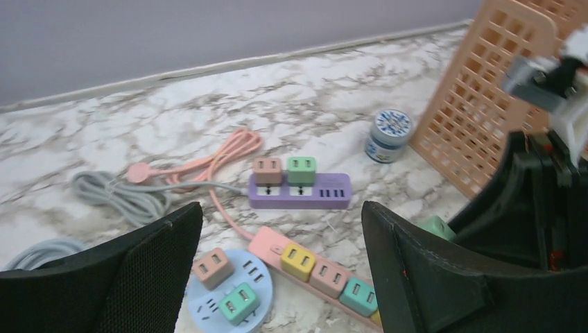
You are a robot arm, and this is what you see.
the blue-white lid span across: 6 cm
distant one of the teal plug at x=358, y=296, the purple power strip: the purple power strip
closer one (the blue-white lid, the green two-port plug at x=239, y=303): the green two-port plug
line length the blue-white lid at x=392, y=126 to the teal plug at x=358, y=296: 27 cm
